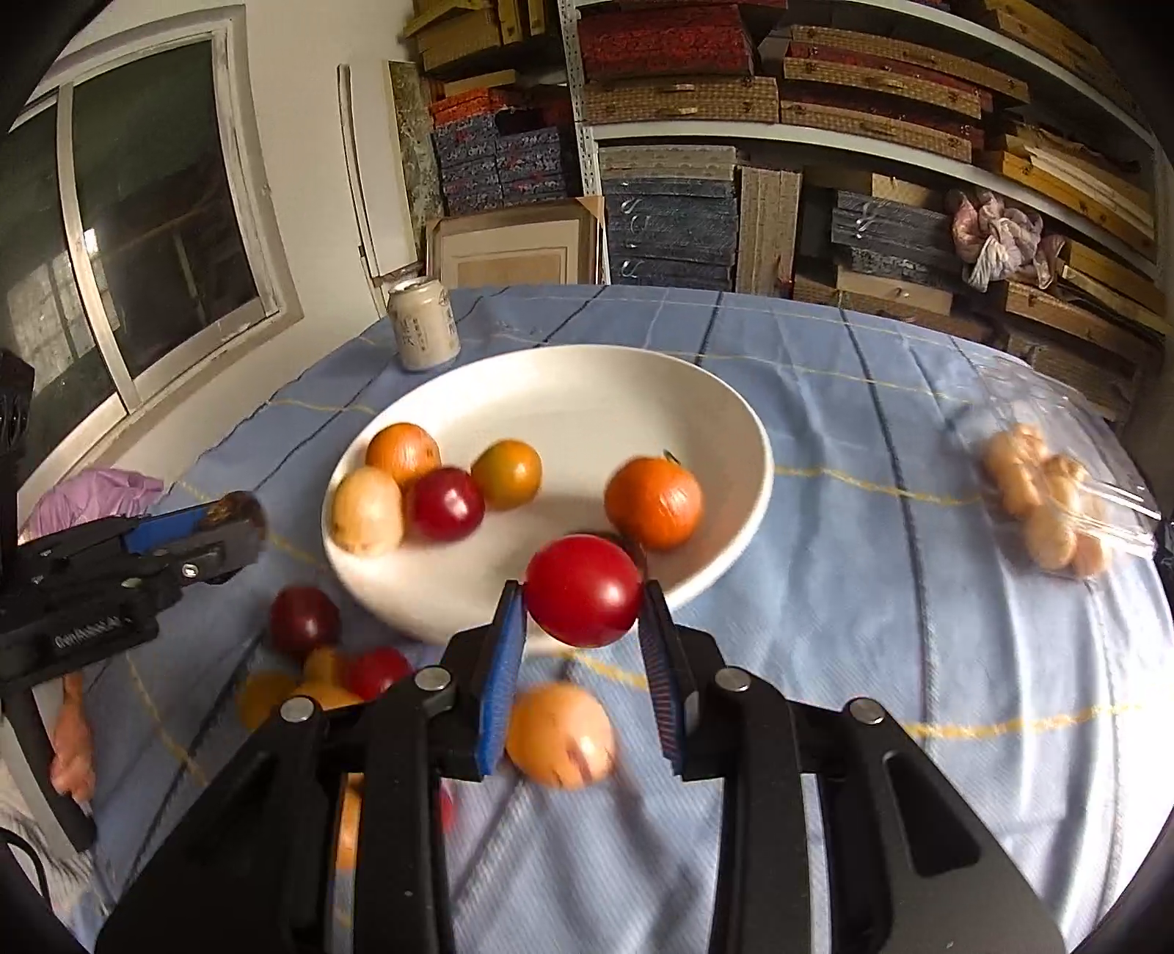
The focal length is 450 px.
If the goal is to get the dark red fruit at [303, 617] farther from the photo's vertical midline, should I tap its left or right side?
right
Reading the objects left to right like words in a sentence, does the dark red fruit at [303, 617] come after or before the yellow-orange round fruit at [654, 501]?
before
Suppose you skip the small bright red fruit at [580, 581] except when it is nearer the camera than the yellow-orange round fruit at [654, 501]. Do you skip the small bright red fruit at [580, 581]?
no
